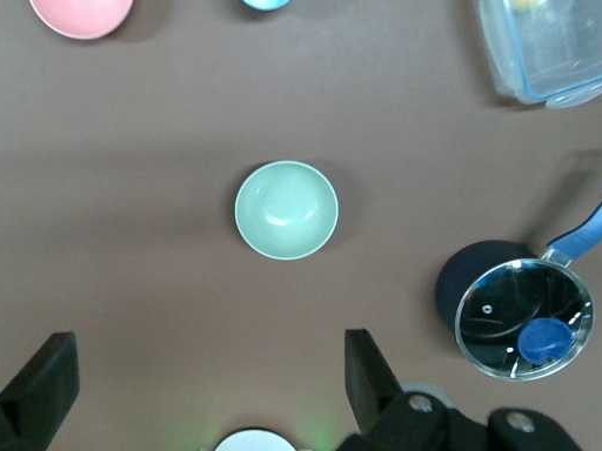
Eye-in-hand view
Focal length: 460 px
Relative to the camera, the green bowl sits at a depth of 640 mm.
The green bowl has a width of 137 mm.
